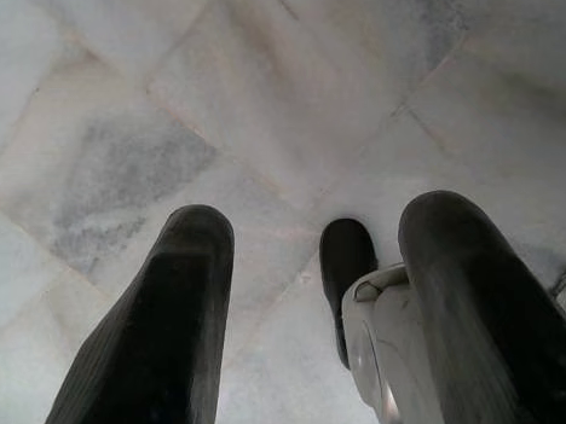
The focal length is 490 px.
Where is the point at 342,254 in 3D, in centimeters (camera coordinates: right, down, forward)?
(7.4, 5.2, 60.8)

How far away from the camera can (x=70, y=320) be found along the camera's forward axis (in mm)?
659

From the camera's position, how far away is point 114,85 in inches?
25.41

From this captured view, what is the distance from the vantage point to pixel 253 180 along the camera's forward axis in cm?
63.8

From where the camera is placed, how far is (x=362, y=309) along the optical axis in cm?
32.0

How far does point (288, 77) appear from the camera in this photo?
0.631 metres

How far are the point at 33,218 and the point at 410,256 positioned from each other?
2.189 feet

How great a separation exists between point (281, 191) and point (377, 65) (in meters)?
0.202

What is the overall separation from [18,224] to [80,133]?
14.8cm

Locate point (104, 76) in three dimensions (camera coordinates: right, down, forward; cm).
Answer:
(-23.5, -17.9, 64.6)

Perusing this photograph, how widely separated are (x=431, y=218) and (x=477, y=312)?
26 mm

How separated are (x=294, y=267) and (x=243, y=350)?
0.419 ft

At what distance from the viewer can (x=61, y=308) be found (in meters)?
0.659

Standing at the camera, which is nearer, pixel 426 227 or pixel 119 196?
pixel 426 227

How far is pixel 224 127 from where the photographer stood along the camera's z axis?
638mm

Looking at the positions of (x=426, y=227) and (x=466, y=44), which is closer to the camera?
(x=426, y=227)

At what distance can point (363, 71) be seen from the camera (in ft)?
2.046

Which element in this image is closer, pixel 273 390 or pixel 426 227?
pixel 426 227

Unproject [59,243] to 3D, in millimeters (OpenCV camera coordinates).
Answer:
(-297, 42, 657)

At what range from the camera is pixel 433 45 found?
616mm

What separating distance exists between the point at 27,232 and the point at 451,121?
1.886 ft
